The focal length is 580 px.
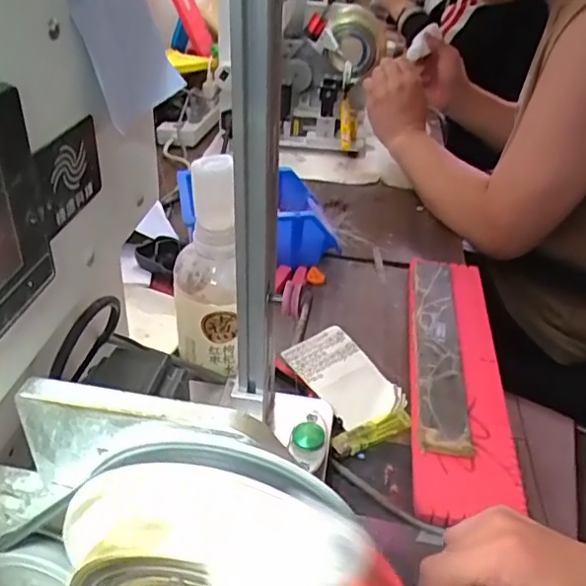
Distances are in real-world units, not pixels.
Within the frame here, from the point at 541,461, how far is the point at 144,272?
1136mm

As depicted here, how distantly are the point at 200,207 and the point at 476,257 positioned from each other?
45.4cm

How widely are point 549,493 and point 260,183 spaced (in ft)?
4.349

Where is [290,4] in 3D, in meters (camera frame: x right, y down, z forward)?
(-0.004, -0.416, 0.836)

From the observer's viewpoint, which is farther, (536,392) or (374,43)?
(536,392)

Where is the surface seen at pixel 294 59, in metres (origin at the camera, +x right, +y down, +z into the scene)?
(0.002, -0.364, 0.905)

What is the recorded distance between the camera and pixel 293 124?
89.1 centimetres

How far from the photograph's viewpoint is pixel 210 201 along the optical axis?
0.418 metres

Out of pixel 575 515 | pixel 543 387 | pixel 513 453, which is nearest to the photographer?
pixel 513 453

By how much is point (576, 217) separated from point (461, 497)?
43.1cm

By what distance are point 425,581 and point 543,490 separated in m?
1.233

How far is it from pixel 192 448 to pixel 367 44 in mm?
739

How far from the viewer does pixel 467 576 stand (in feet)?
0.971

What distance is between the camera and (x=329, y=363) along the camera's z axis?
0.528 metres

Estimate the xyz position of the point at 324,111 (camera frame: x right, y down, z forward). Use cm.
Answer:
(4.6, -26.6, 85.4)

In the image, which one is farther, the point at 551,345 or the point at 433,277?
the point at 551,345

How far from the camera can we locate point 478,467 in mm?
449

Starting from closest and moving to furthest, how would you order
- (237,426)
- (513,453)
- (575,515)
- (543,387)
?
1. (237,426)
2. (513,453)
3. (543,387)
4. (575,515)

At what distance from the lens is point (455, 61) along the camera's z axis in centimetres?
81.1

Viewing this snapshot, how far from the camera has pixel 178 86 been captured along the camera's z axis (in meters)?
0.334

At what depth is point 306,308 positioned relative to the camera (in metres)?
0.601

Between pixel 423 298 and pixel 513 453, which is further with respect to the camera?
pixel 423 298

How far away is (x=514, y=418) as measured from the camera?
1.331m
